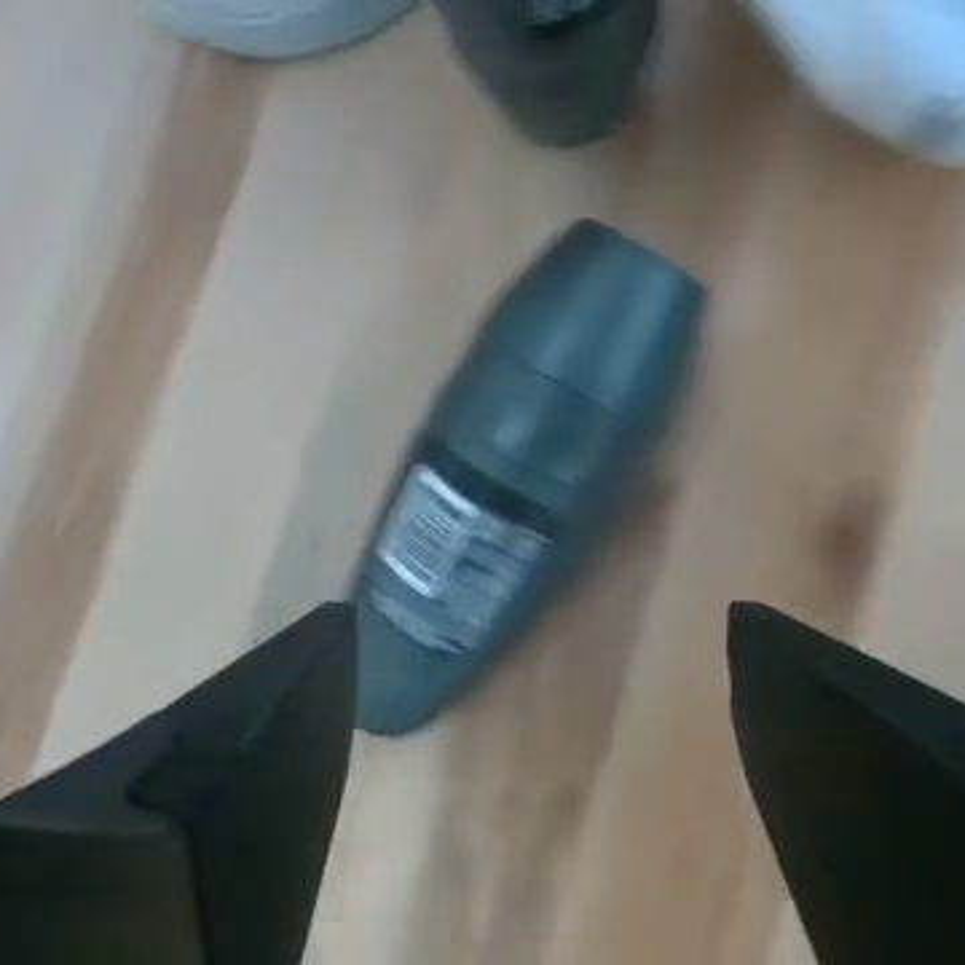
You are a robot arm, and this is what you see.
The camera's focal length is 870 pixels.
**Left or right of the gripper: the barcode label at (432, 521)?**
Left

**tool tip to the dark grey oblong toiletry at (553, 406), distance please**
Approximately 6.8 centimeters

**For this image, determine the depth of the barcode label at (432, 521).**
Approximately 17.1 centimeters

